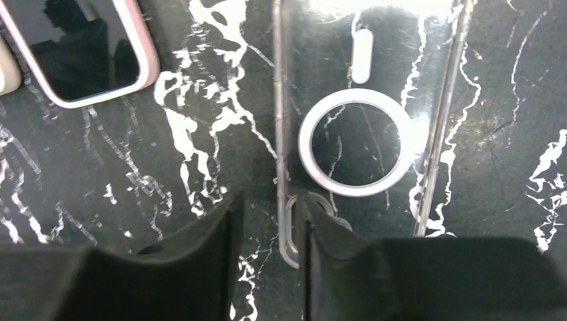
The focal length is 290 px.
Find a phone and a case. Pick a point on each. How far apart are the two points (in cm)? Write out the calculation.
Phone: pixel (83, 39), depth ≈ 14.8 cm
Case: pixel (367, 55), depth ≈ 12.7 cm
Difference in the image plane ≈ 14.1 cm
Depth difference = 14.8 - 12.7 = 2.1 cm
Straight-line distance = sqrt(difference in the image plane^2 + depth difference^2) = sqrt(14.1^2 + 2.1^2) = 14.3 cm
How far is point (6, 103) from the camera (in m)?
0.196
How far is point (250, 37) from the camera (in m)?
0.137
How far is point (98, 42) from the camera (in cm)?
14.6
